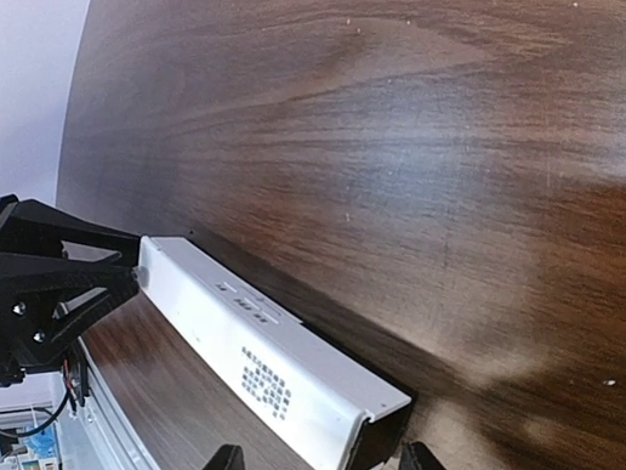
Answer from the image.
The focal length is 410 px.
Q1. Pixel <308, 37>: less than 9.5 centimetres from camera?
A1. no

Q2. For pixel <245, 171> and pixel <545, 281>, which is farther from the camera?
A2. pixel <245, 171>

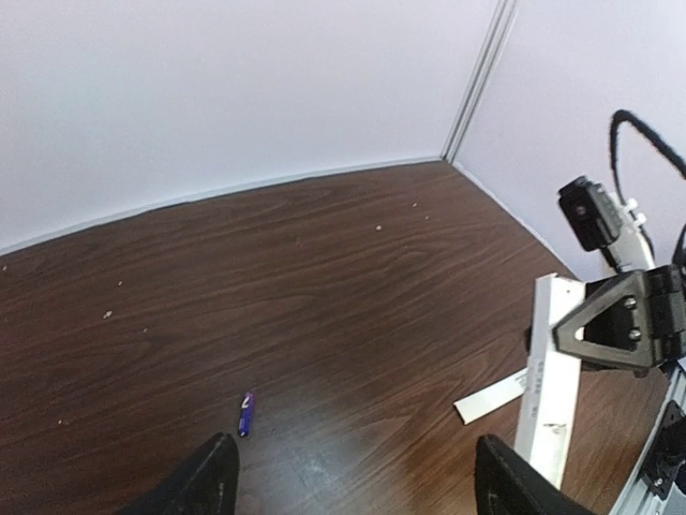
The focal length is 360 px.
Q3. Pixel <476, 287>: less than 20 centimetres from camera?
A3. no

Q4. For pixel <508, 441> and pixel <505, 306>, which is farther from the camera?
A4. pixel <505, 306>

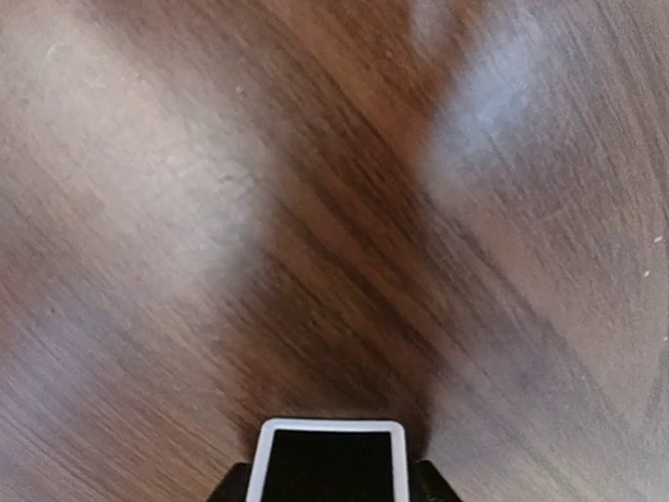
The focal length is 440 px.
Q5. Pixel <344, 394>: less than 4 centimetres from camera?
A5. no

Q6. For pixel <168, 405> and pixel <310, 216>, which is farther from the camera?
A6. pixel <168, 405>

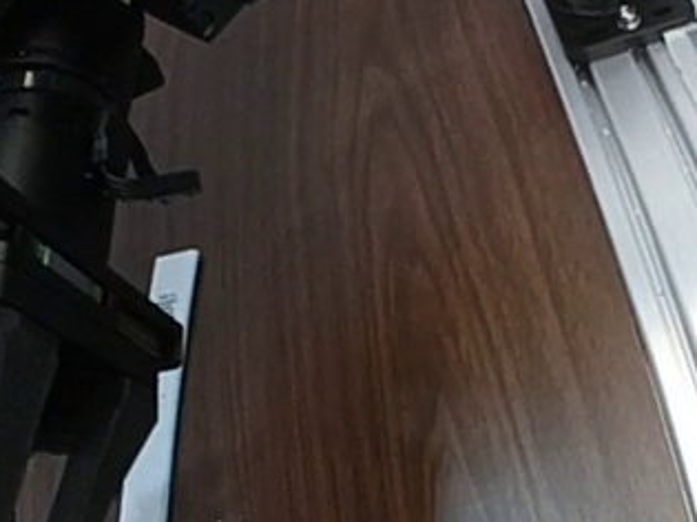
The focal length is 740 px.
Q7. Pixel <259, 76>: less than 20 centimetres from camera?
A7. no

Q8. For pixel <543, 388> and pixel <399, 69>, which is farther from the camera?
A8. pixel <399, 69>

